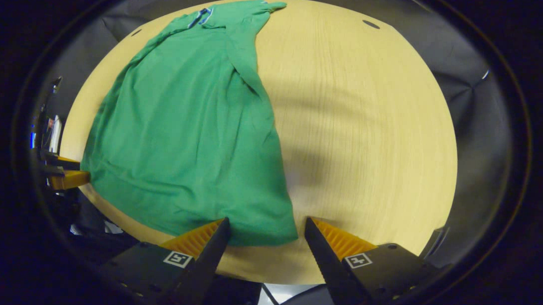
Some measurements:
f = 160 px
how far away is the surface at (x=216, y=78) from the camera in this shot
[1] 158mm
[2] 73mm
1
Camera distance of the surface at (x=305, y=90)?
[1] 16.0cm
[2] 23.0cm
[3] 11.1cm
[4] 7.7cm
1
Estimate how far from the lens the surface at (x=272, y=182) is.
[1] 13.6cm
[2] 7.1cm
1
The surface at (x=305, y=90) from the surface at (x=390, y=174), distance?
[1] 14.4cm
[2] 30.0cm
1
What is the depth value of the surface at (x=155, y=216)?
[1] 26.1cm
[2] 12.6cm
2
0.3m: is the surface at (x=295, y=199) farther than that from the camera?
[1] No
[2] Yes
1
